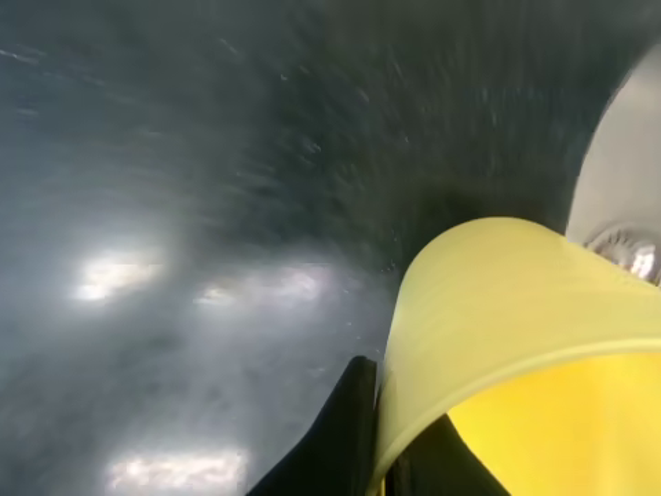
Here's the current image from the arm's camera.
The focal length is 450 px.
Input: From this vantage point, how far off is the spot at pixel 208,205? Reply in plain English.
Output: The distance from the camera to the spot at pixel 208,205 is 14.7 centimetres.
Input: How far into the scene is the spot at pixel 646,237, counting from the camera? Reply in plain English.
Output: The estimated depth of the spot at pixel 646,237 from the camera is 17.3 centimetres.
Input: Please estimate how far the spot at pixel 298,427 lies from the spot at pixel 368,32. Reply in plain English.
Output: Going straight from the spot at pixel 298,427 to the spot at pixel 368,32 covers 14.4 centimetres.
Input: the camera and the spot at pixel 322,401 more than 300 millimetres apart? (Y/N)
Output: N
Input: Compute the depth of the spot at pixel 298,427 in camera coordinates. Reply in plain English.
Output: Along the camera's viewing axis, the spot at pixel 298,427 is 17.5 centimetres out.
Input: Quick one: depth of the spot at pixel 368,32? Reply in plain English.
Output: In this image, the depth of the spot at pixel 368,32 is roughly 13.5 centimetres.
